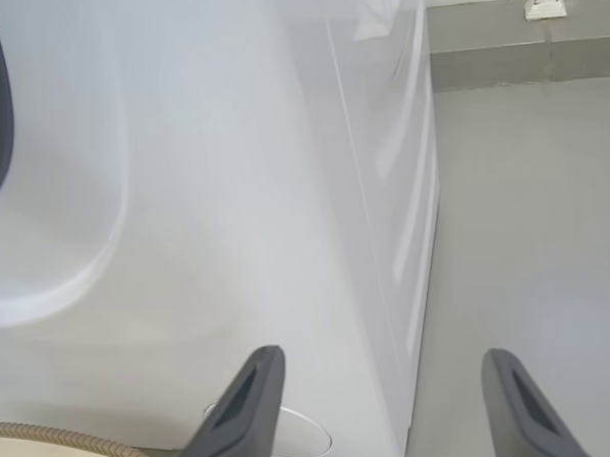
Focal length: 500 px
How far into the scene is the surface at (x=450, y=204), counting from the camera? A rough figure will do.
0.66 metres
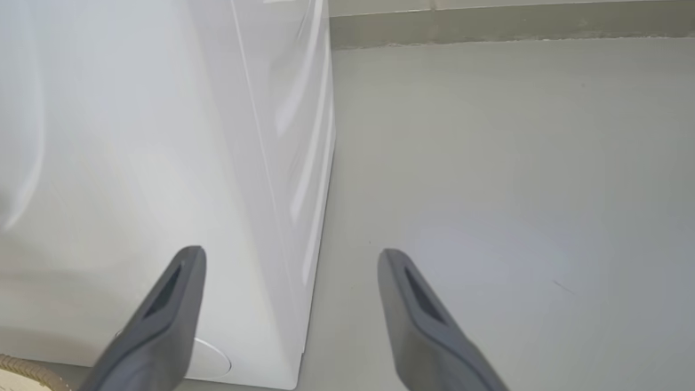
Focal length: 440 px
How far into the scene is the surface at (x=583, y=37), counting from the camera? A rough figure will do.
0.85 metres
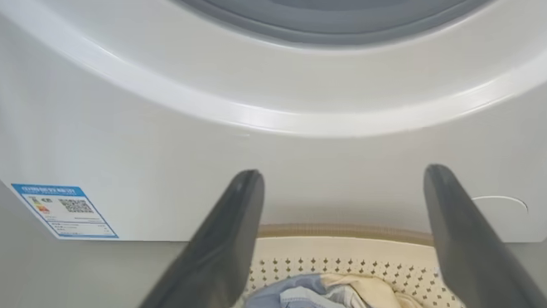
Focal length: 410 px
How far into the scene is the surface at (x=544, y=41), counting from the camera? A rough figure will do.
0.25 metres
